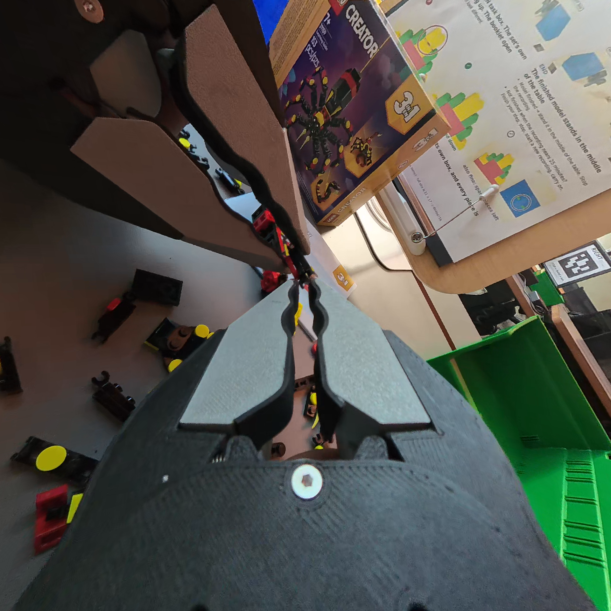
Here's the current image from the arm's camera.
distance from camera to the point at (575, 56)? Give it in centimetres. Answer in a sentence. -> The depth of the point at (575, 56) is 24.5 cm.
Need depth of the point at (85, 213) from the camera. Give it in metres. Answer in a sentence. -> From the lens, the point at (85, 213) is about 0.140 m away.
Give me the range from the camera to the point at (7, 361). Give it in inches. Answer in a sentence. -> Seen from the camera, the point at (7, 361) lies at a depth of 3.8 in.
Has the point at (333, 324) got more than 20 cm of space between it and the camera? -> no
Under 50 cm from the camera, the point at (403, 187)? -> yes
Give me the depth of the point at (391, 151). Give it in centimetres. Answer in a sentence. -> The camera is separated from the point at (391, 151) by 21.9 cm.
